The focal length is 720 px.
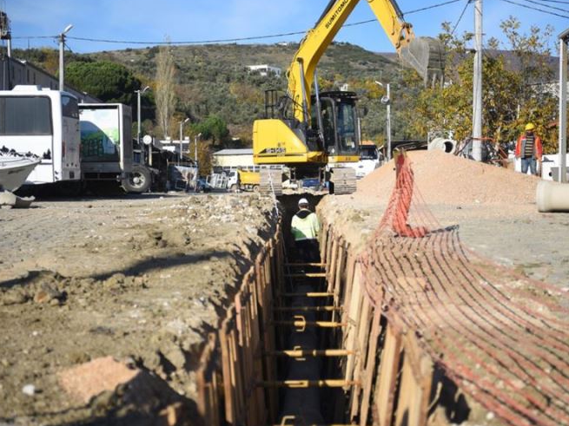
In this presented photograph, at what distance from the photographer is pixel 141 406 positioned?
3.59 metres

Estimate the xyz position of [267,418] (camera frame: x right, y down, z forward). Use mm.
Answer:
(-162, 2027, 7102)

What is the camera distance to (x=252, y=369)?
605 centimetres

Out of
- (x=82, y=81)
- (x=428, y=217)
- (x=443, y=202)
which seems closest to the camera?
(x=428, y=217)

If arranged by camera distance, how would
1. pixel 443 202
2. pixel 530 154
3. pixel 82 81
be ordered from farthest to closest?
1. pixel 82 81
2. pixel 530 154
3. pixel 443 202

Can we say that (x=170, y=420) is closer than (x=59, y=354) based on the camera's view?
Yes

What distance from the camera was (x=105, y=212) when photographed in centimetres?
1541

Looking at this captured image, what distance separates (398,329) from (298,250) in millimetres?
10471

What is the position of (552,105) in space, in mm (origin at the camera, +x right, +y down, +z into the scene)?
(11961, -4801, 31887)

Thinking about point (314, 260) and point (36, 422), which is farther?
point (314, 260)

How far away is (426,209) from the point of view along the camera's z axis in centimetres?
1577

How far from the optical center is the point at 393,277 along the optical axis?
713 cm

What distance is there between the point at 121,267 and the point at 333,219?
7.99 m

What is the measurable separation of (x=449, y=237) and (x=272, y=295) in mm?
2650

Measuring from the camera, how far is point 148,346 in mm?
4474

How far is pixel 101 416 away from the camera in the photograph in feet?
11.0

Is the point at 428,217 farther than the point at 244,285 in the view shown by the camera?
Yes

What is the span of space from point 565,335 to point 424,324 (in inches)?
39.0

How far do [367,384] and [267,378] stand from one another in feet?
6.76

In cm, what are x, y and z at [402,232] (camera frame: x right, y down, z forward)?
(167, 27, 1015)

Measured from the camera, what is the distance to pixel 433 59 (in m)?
16.0

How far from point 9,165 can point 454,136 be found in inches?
822

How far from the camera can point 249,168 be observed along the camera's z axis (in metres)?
66.3
